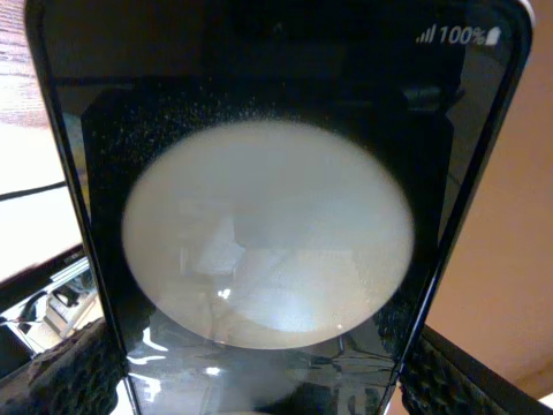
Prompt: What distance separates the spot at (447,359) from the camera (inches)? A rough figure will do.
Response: 3in

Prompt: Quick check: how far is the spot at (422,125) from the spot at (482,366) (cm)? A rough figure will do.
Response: 5cm

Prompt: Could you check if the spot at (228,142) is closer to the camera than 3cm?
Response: no

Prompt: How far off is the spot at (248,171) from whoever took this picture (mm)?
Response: 68mm

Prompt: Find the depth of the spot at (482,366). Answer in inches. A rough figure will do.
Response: 3in

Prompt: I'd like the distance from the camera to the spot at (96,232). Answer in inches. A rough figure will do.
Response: 3in

